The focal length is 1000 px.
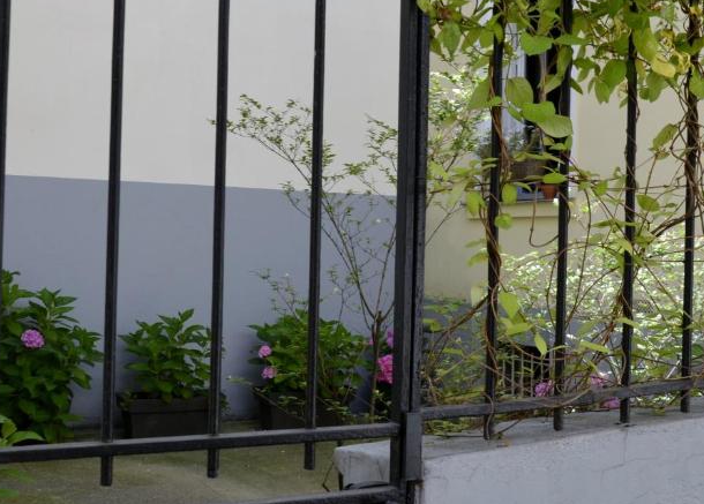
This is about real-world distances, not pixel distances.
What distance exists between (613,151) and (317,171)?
15.3 ft

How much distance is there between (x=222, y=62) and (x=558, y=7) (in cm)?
82

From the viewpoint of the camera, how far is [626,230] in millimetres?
2405

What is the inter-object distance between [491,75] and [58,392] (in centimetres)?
396

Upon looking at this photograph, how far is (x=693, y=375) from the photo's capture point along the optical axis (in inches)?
96.1

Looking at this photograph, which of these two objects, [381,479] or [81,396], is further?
[81,396]

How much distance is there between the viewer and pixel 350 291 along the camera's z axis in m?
6.74

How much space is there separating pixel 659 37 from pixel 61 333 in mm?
4227

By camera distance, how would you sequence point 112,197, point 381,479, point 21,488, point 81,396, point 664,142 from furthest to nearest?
point 81,396
point 21,488
point 664,142
point 381,479
point 112,197

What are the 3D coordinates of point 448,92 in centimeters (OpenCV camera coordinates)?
(49, -80, 503)

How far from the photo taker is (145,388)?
601 centimetres

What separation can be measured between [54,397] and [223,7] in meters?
3.94

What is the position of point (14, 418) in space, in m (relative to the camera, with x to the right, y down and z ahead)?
(-1.80, 0.89, 5.40)

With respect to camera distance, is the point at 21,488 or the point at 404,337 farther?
the point at 21,488

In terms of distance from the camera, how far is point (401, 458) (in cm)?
201

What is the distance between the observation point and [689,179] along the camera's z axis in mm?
2437

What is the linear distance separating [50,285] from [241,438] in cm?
453

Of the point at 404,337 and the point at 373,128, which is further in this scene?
the point at 373,128

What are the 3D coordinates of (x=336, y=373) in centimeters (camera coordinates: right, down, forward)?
(-9, 73, 606)

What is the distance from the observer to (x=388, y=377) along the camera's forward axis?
5.59m

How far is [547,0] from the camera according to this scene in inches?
86.5

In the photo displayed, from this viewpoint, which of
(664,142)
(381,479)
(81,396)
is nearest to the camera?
(381,479)

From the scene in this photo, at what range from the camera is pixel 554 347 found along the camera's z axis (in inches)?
87.4
